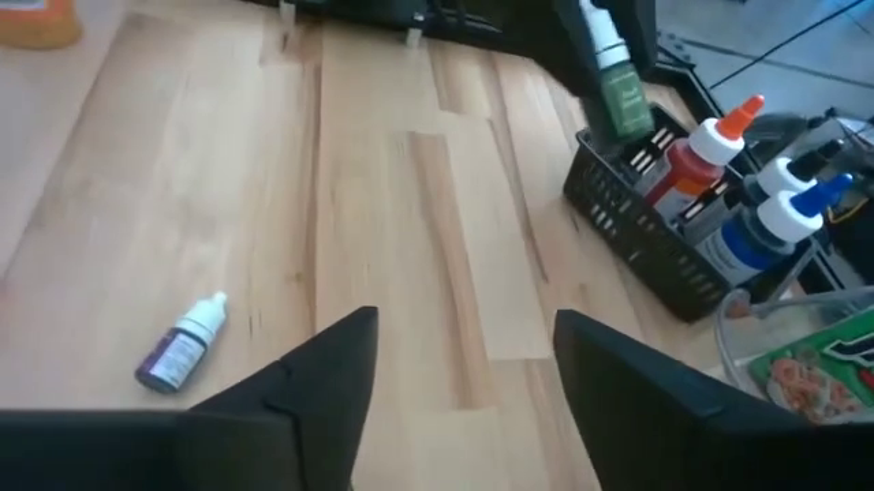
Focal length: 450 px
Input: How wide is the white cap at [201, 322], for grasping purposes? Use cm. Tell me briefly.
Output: Close to 1.5 centimetres.
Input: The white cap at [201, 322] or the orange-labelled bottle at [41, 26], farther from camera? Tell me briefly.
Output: The farther one is the orange-labelled bottle.
